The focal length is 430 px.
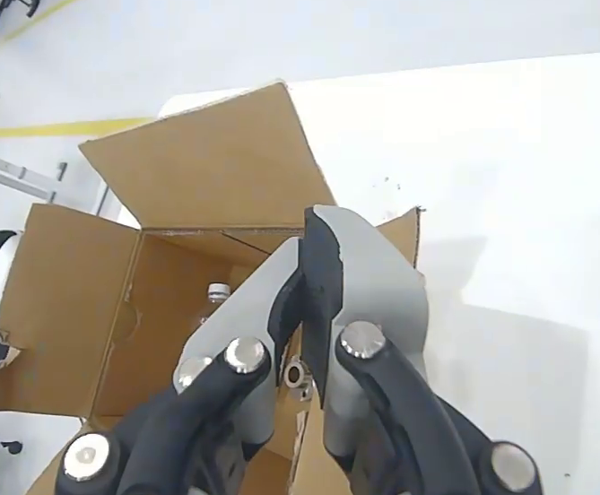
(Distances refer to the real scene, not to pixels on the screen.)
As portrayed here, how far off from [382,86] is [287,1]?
1.499m

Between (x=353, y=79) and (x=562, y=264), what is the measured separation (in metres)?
0.369

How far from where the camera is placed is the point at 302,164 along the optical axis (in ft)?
1.006

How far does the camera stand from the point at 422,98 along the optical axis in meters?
0.512

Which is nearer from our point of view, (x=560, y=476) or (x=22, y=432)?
(x=560, y=476)

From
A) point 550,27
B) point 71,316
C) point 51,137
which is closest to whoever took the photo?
point 71,316

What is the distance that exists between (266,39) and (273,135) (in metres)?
1.714

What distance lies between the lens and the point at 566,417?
1.117ft

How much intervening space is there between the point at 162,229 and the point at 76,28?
151.21 inches

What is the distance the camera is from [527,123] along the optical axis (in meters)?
0.424

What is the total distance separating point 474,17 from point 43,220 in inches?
49.43

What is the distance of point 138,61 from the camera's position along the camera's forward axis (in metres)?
2.534

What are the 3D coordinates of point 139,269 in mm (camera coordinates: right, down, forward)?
(-199, 28, 529)

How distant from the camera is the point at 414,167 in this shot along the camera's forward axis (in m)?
0.496

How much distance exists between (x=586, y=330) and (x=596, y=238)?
80 mm

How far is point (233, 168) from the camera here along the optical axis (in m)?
0.350

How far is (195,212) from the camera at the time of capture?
1.419 feet

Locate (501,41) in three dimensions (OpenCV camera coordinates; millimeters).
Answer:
(545, -561, 1137)

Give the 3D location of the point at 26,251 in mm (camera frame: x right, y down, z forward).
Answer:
(-291, 5, 454)

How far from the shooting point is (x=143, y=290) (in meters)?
0.535

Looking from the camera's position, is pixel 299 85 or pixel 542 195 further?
pixel 299 85

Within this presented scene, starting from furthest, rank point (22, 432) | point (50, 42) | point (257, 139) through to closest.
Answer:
point (50, 42)
point (22, 432)
point (257, 139)

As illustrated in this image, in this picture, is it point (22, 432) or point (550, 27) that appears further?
point (22, 432)
